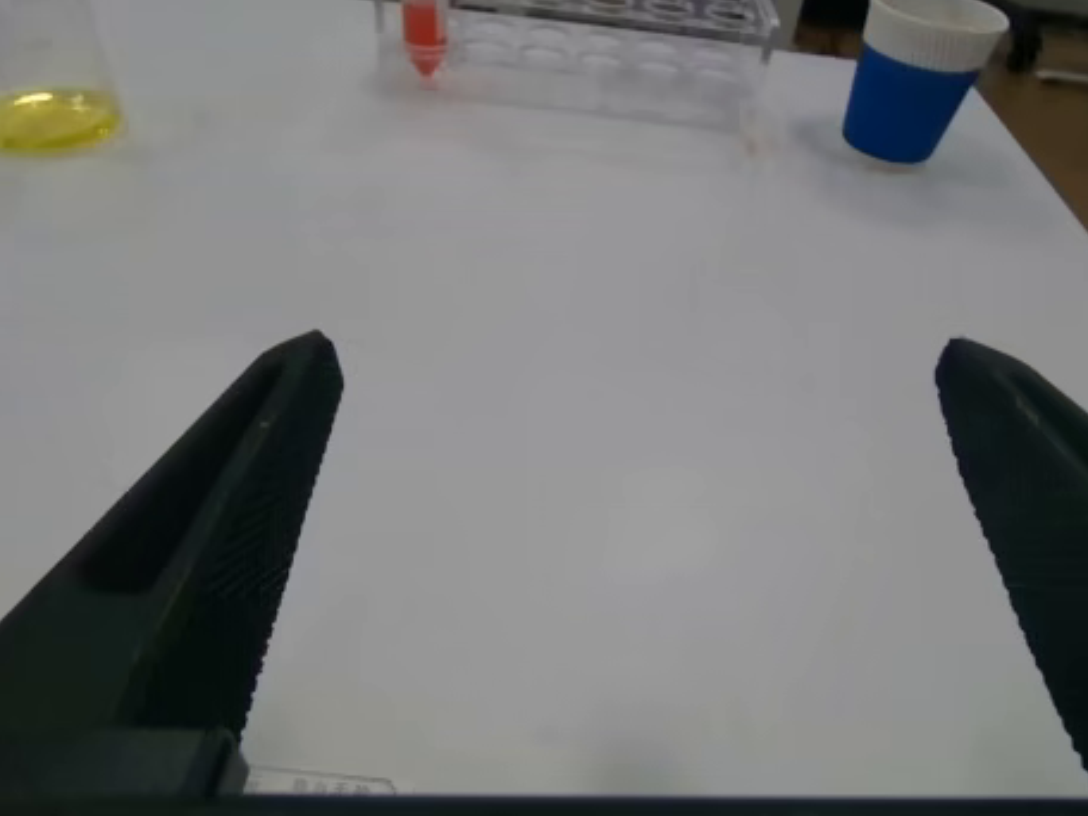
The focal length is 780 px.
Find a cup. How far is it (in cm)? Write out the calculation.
Location: (934, 29)
Opposite edges: (859, 63), (968, 87)
Span in the image = √((968 - 859)² + (87 - 63)²) = 112 px
Real span ≈ 6.4 cm
Depth = focal length · real span / span in the image = 780 · 6.4 / 112 = 44.6 cm
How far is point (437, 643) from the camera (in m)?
0.239
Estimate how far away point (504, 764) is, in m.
0.215
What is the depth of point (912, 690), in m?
0.242
